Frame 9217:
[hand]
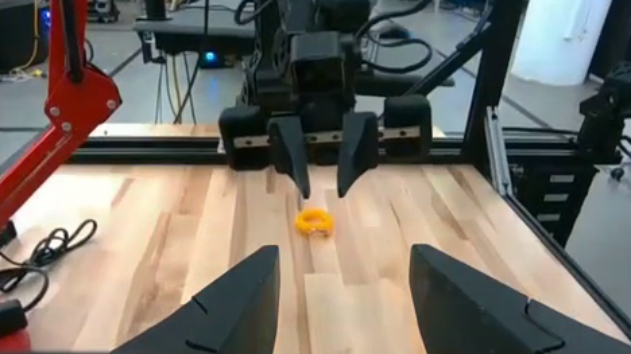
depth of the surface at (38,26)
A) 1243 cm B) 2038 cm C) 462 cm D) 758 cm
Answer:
C) 462 cm
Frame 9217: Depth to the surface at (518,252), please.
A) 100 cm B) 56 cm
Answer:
B) 56 cm
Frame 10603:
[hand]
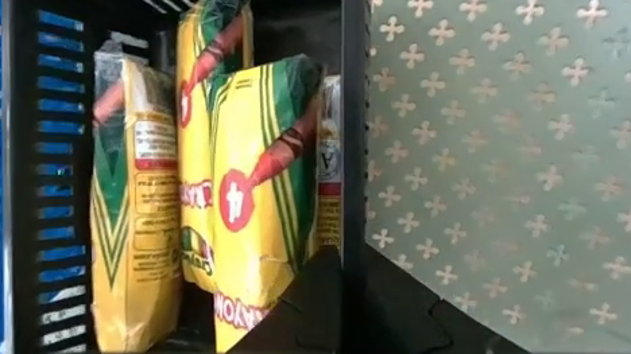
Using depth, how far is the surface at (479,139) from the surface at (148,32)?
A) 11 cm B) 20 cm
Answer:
A) 11 cm
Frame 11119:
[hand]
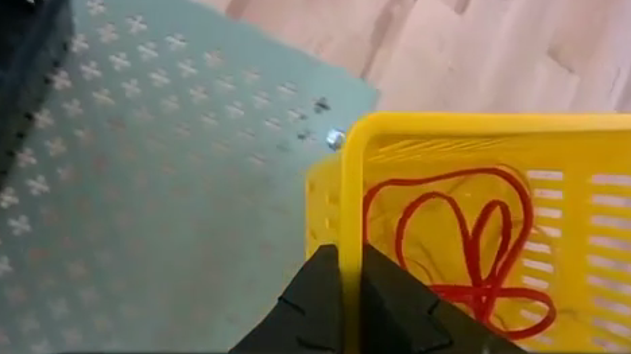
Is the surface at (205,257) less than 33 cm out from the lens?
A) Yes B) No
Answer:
A) Yes
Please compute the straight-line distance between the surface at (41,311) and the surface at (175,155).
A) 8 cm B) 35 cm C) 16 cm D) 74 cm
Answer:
A) 8 cm
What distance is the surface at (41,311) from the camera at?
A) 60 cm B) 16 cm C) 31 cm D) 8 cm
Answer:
B) 16 cm
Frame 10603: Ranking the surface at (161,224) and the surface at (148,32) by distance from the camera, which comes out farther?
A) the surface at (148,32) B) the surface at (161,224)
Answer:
A) the surface at (148,32)
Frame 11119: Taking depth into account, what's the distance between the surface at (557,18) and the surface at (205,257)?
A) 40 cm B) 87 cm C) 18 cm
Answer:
A) 40 cm
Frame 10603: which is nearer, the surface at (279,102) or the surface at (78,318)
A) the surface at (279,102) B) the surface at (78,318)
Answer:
A) the surface at (279,102)
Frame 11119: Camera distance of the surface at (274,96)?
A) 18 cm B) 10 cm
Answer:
A) 18 cm
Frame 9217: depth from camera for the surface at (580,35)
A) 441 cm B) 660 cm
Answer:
A) 441 cm
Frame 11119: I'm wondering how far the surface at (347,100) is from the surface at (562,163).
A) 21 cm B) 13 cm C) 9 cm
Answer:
C) 9 cm
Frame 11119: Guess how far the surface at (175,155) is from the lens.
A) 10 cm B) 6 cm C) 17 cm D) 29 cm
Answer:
C) 17 cm
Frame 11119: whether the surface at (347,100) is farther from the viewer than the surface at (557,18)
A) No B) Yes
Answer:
A) No
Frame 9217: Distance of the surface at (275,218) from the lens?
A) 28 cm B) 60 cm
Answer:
B) 60 cm
